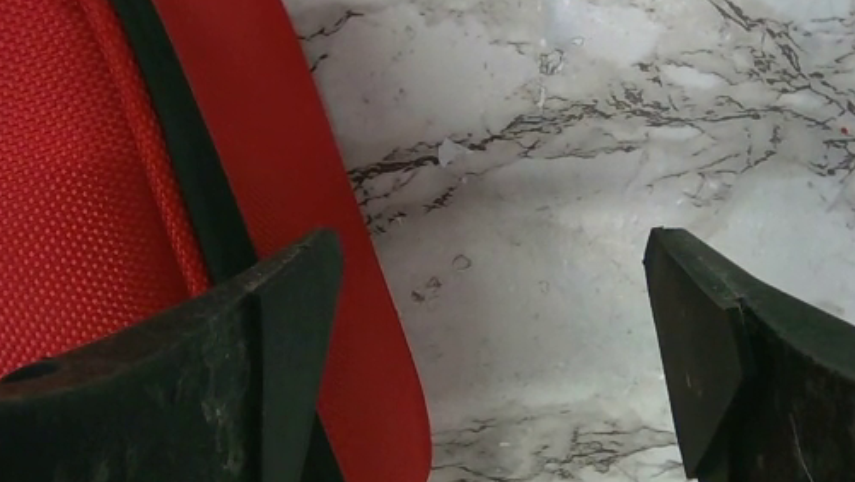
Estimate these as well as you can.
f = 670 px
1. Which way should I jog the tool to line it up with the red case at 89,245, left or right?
left
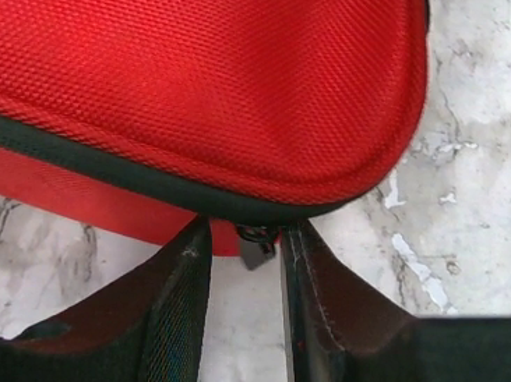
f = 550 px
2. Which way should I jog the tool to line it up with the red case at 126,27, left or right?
left
